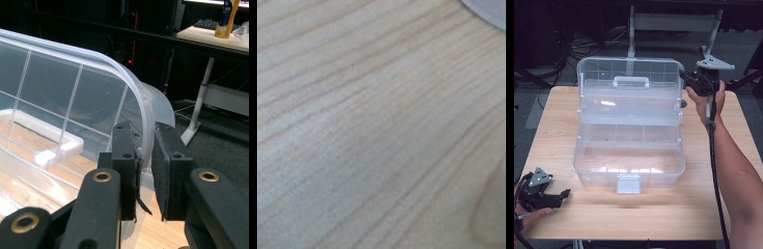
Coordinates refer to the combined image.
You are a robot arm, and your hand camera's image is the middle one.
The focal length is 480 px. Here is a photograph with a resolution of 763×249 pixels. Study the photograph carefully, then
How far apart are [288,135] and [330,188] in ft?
0.055

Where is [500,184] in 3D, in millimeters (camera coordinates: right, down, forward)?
(27, 14, 112)

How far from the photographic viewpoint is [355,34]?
130 mm

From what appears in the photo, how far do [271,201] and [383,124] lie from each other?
1.29 inches

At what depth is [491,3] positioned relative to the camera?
0.140 metres

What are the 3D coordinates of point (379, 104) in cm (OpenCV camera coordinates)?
(-0.1, -0.5, 12.0)

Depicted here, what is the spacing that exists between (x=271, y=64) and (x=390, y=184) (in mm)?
44

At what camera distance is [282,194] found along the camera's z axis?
105 mm

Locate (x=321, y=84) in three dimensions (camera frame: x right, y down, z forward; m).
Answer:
(-0.015, -0.010, 0.121)

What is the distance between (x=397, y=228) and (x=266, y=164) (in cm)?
3.3

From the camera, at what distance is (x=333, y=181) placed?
108 mm

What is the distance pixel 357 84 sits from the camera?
12.2 cm

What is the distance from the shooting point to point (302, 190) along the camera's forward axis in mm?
106

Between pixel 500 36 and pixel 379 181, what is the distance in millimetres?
54

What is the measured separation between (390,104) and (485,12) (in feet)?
0.133

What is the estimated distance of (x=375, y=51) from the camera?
0.128m

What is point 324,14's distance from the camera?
13.2 centimetres

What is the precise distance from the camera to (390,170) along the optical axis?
0.363ft
